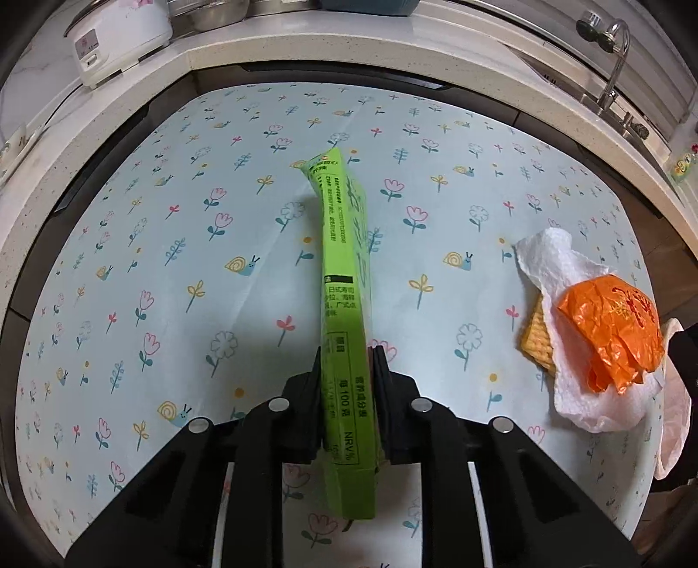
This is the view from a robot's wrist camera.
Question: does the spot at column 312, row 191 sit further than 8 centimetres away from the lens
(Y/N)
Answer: Y

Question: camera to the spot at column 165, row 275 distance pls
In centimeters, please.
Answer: 15.0

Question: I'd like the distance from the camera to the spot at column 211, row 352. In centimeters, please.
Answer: 13.0

